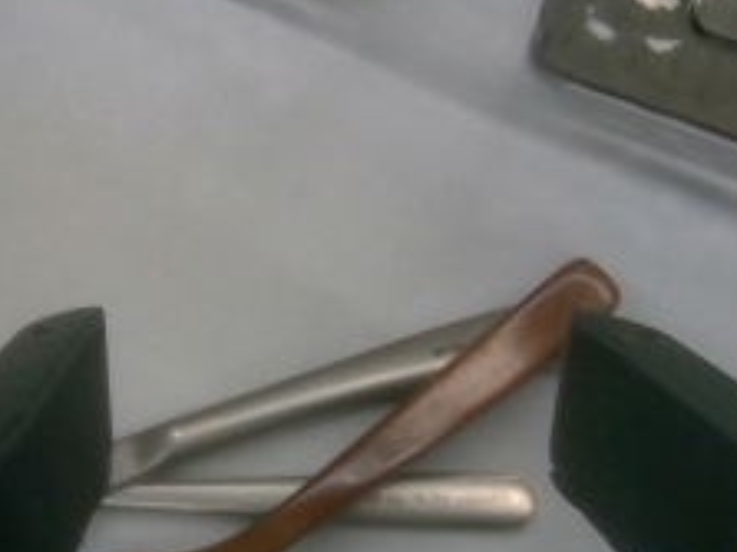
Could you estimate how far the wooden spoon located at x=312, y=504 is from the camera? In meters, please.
0.155 m
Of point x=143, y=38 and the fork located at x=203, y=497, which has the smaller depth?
the fork located at x=203, y=497
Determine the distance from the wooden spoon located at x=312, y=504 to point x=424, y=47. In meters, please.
0.142 m
